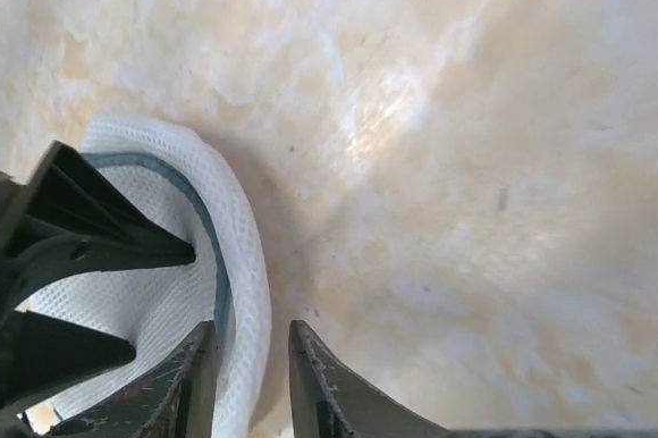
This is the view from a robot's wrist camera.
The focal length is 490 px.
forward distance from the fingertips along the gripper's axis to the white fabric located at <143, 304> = 7 centimeters.
